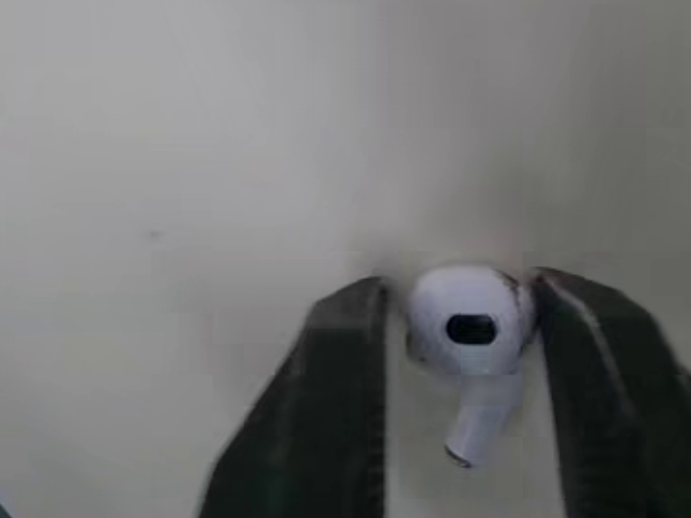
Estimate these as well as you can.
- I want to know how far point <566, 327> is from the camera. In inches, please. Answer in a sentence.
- Seen from the camera, point <566, 327> lies at a depth of 3.2 inches.
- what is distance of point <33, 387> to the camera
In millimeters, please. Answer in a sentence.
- The camera sees point <33, 387> at a depth of 119 millimeters.
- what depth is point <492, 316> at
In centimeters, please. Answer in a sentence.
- Measured from the camera, point <492, 316> is 9.2 centimeters away.
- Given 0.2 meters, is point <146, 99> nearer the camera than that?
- Yes
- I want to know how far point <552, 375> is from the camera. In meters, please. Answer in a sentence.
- Relative to the camera, point <552, 375> sits at a depth of 0.086 meters.
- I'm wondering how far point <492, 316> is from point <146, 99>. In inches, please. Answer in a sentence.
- Point <492, 316> lies at a distance from point <146, 99> of about 2.0 inches.
